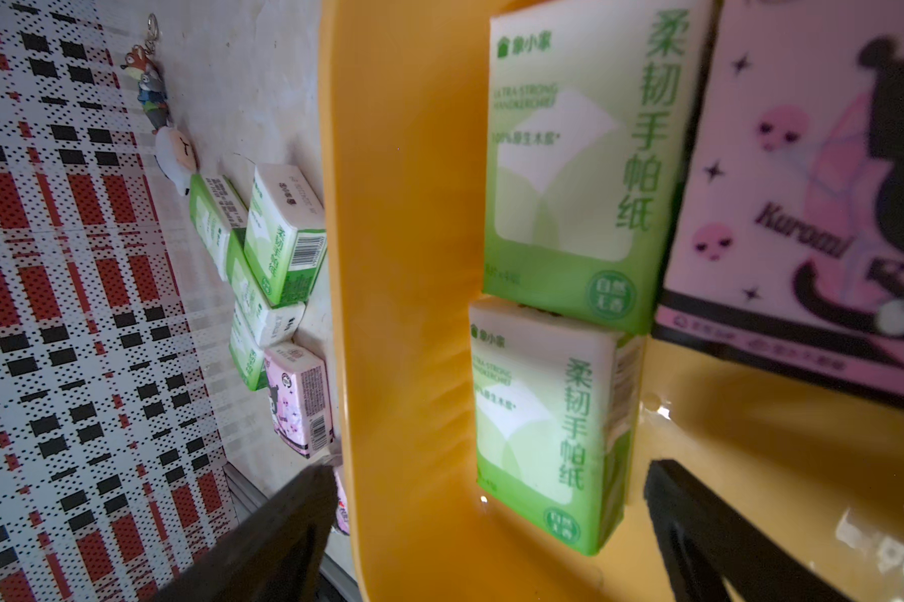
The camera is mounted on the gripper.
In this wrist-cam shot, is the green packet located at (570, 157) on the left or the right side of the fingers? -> Right
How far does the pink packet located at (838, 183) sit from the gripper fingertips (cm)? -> Approximately 9.9 cm
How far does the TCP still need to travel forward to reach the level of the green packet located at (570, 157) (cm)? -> Approximately 2.7 cm
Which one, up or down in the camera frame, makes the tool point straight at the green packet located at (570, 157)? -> Up
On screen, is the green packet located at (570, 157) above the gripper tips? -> Yes
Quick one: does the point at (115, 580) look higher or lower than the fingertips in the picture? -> Lower
